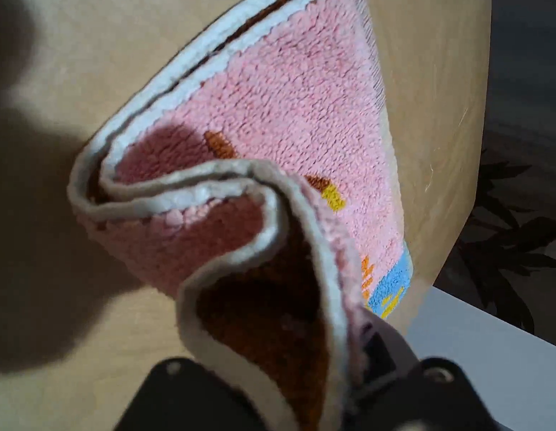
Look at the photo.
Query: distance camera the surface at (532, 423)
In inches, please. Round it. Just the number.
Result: 23
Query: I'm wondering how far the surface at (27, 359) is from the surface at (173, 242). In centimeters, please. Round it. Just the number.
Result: 7
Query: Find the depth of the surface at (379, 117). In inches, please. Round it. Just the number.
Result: 8
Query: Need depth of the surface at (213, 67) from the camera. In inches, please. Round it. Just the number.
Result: 4
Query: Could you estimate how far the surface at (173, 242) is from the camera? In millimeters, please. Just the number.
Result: 92
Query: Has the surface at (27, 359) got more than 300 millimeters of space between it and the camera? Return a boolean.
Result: false
